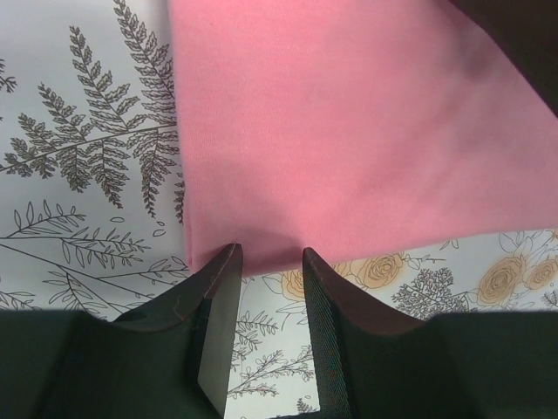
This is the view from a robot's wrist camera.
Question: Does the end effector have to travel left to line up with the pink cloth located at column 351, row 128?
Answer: Nope.

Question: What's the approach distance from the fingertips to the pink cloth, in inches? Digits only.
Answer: 1.4

